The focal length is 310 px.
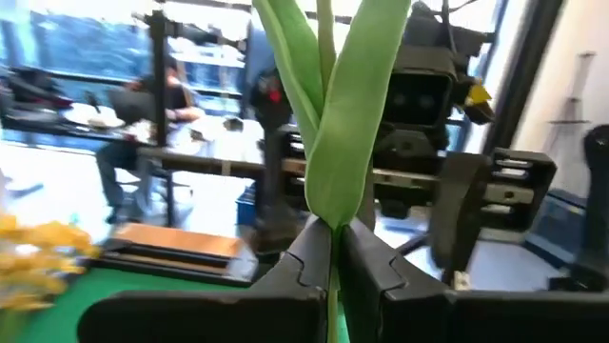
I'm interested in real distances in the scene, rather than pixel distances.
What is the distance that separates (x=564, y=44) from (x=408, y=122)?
2940mm

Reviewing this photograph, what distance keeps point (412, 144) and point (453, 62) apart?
2.15 inches

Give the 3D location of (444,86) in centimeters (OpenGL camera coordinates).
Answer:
(8.3, 5.4, -18.4)

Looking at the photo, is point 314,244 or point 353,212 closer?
point 314,244

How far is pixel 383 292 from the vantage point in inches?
2.34

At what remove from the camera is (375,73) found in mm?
93

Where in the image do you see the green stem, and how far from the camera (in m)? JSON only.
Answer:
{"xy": [332, 218], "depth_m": 0.096}

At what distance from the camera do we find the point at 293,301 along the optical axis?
34 mm

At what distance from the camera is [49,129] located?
1.865 metres

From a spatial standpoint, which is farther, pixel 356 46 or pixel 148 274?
pixel 148 274

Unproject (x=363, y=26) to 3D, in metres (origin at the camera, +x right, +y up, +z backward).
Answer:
(0.017, 0.044, -0.091)

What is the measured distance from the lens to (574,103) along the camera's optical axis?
235.1 centimetres

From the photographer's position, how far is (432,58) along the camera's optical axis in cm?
18.7

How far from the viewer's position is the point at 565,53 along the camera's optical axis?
2.288 meters

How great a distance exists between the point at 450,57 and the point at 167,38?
0.918 m

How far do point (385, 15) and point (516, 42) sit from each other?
1.439ft

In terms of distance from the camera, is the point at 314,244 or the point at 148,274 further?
the point at 148,274

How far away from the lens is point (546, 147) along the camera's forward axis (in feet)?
8.266
